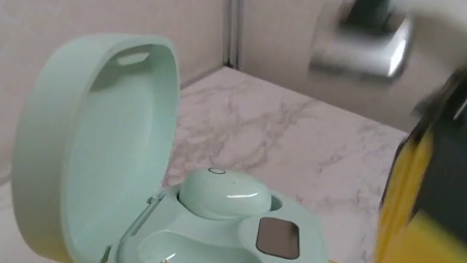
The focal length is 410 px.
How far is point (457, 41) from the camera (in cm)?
15.7
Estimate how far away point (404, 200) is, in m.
0.17
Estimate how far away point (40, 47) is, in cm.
59.2
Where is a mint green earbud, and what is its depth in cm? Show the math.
Location: (215, 194)
Opposite edges: (179, 193), (269, 193)
Span in pixels = 269 - 179 = 90 px
Real span: about 2.2 cm
Depth = focal length * real span / span in pixels = 410 * 2.2 / 90 = 10.0 cm
